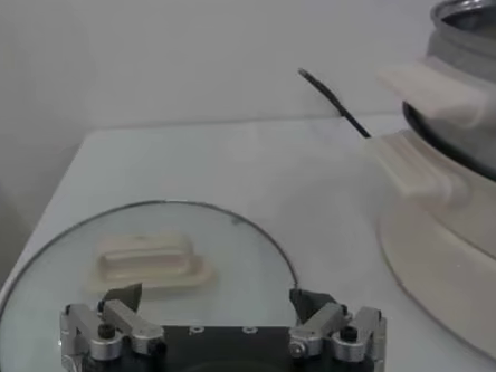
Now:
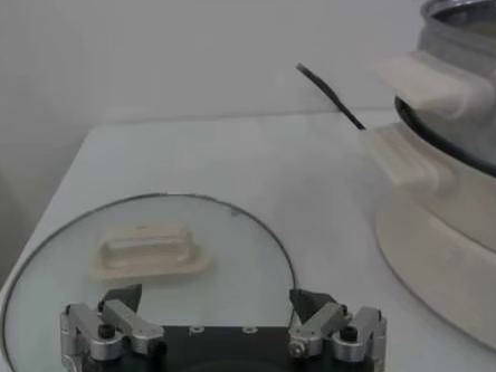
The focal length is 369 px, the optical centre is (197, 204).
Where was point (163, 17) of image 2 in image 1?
[162, 20]
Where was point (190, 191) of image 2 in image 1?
[190, 198]
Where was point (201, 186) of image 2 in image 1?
[201, 192]
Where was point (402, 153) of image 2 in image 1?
[412, 162]
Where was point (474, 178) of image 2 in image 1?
[488, 189]
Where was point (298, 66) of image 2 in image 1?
[300, 71]
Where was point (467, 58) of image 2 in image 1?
[482, 65]
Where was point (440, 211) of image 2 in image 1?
[451, 222]
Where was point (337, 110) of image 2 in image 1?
[339, 114]
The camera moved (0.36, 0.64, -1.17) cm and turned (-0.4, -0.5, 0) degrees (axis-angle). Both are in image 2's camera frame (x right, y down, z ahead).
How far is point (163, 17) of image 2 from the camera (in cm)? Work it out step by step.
Match in image 1: (162, 20)
Lens distortion: small
Corrected for the turn = (162, 20) rotated by (0.4, 0.5, 0) degrees = (165, 17)
Parallax in x = 165 - 163 = 2 px, too small to triangulate
Depth by eye ≈ 55.3 cm
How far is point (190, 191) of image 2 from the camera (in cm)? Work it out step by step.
Match in image 1: (190, 198)
Lens distortion: small
Corrected for the turn = (190, 198) rotated by (0.4, 0.5, 0) degrees = (193, 195)
Parallax in y = 195 - 191 = 4 px, too small to triangulate
Depth by eye ≈ 48.3 cm
